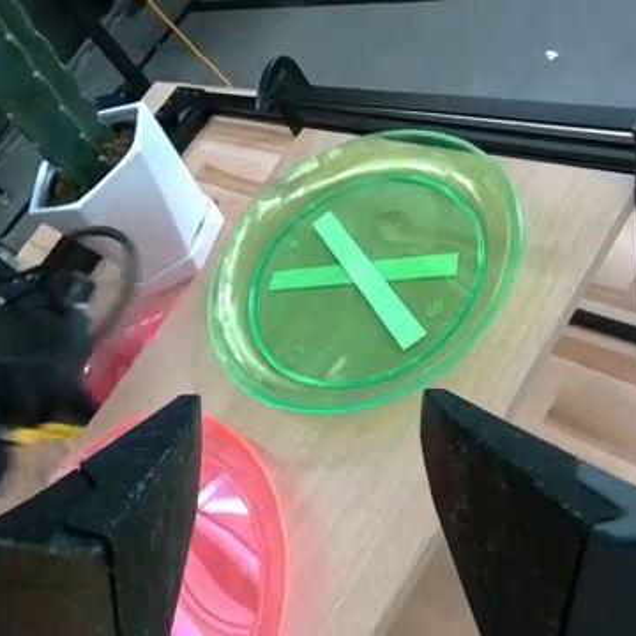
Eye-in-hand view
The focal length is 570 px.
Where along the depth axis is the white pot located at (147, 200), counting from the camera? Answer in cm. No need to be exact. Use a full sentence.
The estimated depth of the white pot located at (147, 200) from the camera is 51 cm.

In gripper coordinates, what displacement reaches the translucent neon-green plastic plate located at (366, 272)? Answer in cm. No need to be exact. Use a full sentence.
In the end effector's own frame, reaching the translucent neon-green plastic plate located at (366, 272) takes a move of 4 cm right, 2 cm down and 18 cm forward.

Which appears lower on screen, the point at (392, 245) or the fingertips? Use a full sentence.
In the photo, the fingertips appear lower than the point at (392, 245).

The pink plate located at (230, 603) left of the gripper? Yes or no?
yes

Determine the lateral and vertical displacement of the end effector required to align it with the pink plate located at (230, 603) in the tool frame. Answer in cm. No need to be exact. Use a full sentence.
In the gripper's own frame, pointing the fingers straight at the pink plate located at (230, 603) calls for a shift of 2 cm left and 13 cm down.

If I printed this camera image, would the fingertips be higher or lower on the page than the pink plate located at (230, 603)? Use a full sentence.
The fingertips are higher in the camera image.

